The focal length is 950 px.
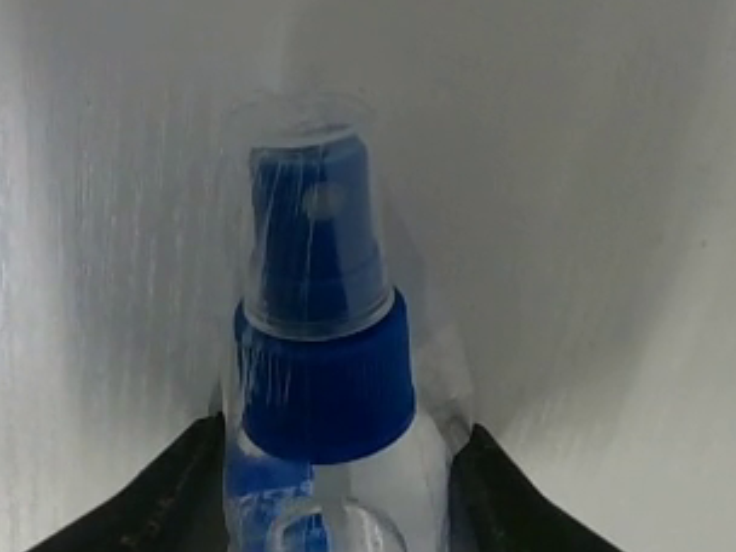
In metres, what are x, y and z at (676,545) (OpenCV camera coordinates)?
(0.048, 0.042, 0.145)

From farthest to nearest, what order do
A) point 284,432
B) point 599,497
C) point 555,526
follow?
point 599,497
point 284,432
point 555,526

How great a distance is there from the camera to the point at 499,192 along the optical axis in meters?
0.116

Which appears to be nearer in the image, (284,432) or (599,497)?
(284,432)

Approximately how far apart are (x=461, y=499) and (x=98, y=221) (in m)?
0.057

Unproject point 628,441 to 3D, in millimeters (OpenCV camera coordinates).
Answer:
(37, 24, 134)

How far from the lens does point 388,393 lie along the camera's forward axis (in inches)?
4.66

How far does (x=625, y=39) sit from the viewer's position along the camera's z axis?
0.106 m

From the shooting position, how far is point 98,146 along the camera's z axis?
116mm

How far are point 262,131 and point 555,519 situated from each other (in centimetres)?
5.6

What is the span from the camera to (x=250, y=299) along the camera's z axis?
0.116m

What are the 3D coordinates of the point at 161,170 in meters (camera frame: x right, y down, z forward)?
(-0.025, -0.013, 0.117)

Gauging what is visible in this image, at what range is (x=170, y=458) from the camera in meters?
0.124

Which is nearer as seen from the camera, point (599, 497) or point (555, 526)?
point (555, 526)

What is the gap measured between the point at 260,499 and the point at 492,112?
2.27 inches

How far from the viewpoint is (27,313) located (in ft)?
0.422

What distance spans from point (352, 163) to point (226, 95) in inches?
0.66

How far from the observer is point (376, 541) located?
0.125 meters

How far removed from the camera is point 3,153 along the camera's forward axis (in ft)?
0.384

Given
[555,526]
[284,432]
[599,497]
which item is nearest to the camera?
[555,526]

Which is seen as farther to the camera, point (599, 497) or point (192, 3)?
point (599, 497)
